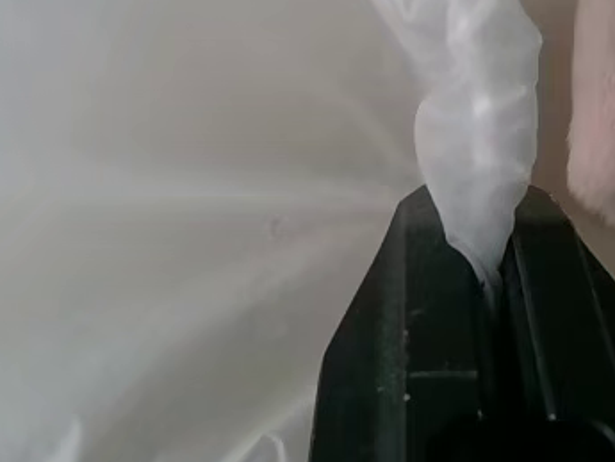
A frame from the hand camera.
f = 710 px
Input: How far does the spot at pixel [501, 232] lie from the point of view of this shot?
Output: about 6.9 centimetres
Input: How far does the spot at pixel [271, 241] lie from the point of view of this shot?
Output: about 11.4 centimetres
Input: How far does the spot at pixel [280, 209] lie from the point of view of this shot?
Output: about 11.7 centimetres
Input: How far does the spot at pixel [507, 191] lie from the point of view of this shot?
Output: about 7.0 centimetres
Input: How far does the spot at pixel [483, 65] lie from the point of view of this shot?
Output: about 7.1 centimetres
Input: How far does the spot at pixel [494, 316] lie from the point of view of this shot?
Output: about 6.6 centimetres
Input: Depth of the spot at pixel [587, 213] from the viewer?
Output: about 12.6 centimetres
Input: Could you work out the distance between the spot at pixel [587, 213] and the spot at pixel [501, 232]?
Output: about 6.5 centimetres
